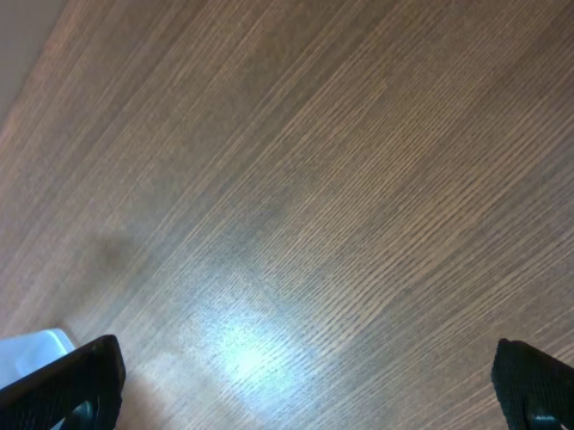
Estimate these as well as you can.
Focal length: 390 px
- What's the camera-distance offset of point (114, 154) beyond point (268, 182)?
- About 6 cm
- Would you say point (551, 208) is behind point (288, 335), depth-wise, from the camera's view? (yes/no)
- No
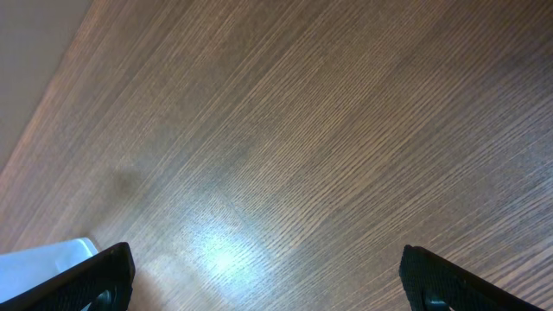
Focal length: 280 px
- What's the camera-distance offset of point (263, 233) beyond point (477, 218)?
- About 6 cm
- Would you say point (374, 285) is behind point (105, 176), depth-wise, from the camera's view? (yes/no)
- No
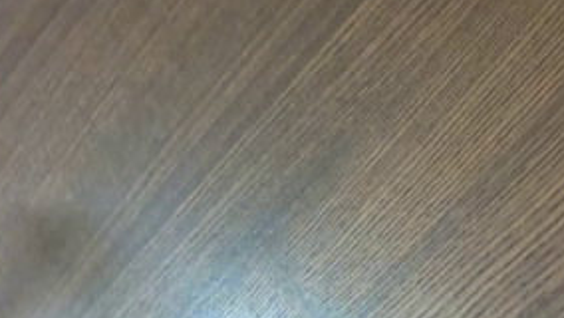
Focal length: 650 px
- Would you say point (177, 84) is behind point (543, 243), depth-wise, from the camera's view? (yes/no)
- Yes
